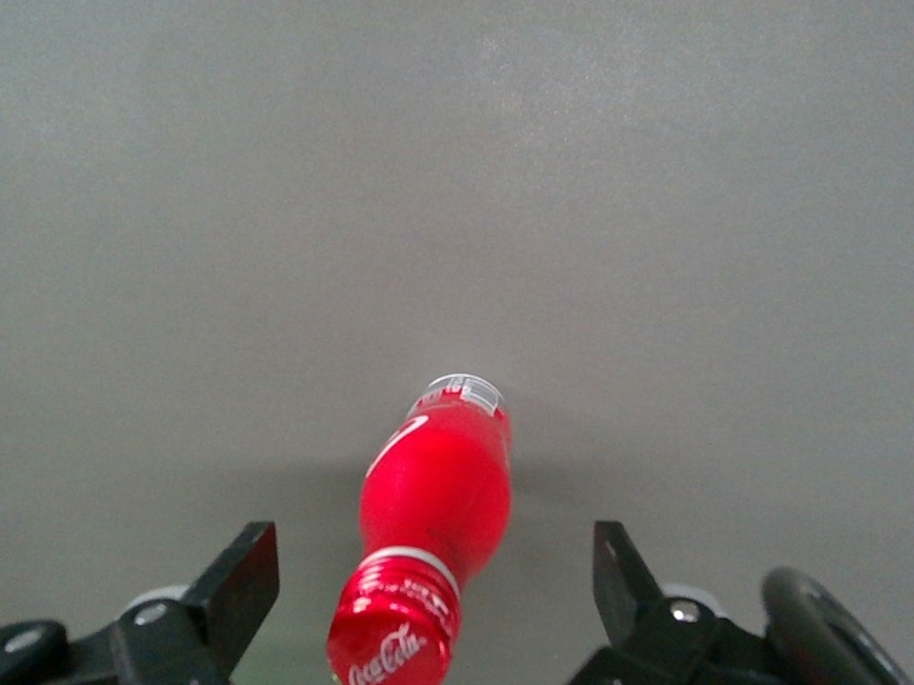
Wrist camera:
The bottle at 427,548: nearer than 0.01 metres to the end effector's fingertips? No
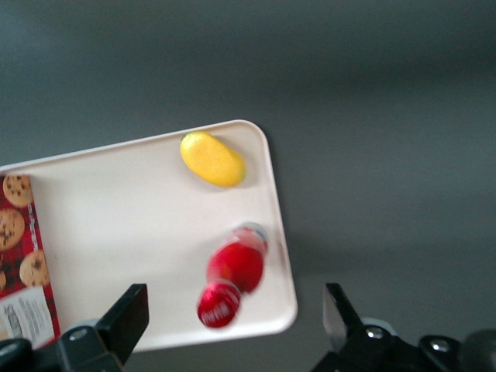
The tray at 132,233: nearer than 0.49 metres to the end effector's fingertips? Yes
